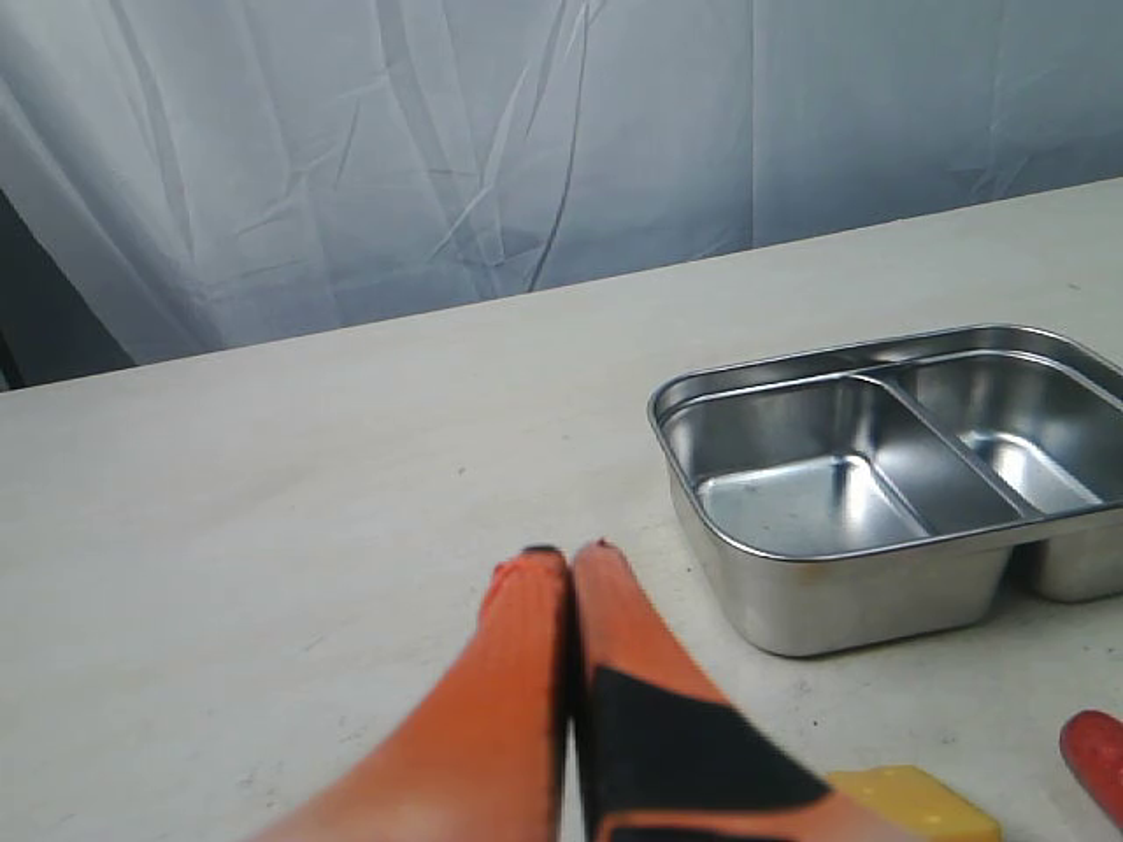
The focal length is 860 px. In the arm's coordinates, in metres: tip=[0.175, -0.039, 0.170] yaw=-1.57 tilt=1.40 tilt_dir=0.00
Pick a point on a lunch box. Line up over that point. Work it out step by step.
Lunch box: at (841, 597)
Going straight down, the gripper lands: below the picture
Error right in the picture ≈ 0.098 m
Error up in the picture ≈ 0.150 m
Picture right, in the arm's axes = (cos(yaw), sin(yaw)) = (cos(-1.57), sin(-1.57)) = (0.001, -1.000)
Picture up, in the arm's axes = (-sin(yaw), cos(yaw)) = (1.000, 0.001)
Move = error right · picture right + error up · picture up = 0.098 · (0.001, -1.000) + 0.150 · (1.000, 0.001) = (0.150, -0.098) m
Goal = tip + move = (0.175, -0.039) + (0.150, -0.098) = (0.325, -0.137) m
Length of the move = √(0.150² + (-0.098)²) = 0.179 m
Already lined up (within 0.02 m)? 0.179 ≥ 0.02, so no
